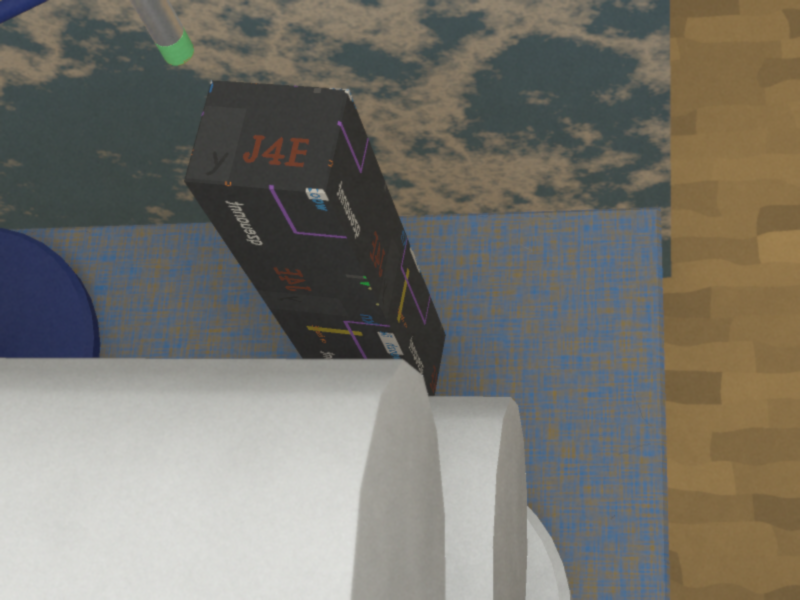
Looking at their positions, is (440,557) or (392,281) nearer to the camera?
(440,557)

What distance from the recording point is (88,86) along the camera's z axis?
110.8 cm

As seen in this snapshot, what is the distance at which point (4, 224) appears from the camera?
1.35 m

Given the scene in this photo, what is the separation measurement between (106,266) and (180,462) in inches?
17.64

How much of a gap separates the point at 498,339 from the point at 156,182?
70.1cm

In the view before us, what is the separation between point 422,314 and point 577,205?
70.4 centimetres

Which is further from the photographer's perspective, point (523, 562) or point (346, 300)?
point (346, 300)

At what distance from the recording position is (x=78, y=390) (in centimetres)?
25.0

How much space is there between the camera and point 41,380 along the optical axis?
0.845ft

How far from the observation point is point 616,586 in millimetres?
563

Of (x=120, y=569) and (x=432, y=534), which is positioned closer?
(x=120, y=569)

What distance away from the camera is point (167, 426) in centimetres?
23.9

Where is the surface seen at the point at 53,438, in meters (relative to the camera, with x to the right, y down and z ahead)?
(-0.060, 0.024, 0.241)

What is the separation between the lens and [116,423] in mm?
241

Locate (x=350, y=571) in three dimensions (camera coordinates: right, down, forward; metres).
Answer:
(-0.008, 0.042, 0.217)

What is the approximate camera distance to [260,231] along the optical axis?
0.46 m

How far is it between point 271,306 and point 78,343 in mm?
153
